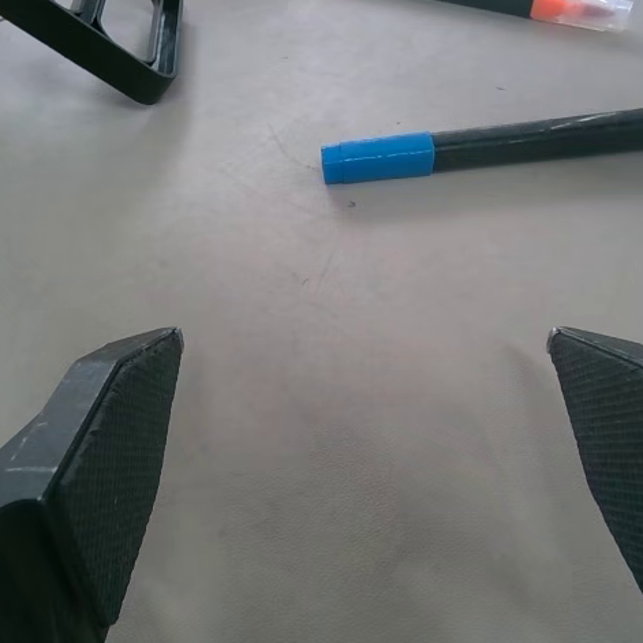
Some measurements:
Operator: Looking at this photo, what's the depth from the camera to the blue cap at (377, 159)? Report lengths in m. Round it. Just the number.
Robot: 0.15
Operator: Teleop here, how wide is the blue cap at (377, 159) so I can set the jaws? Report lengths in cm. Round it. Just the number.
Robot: 1
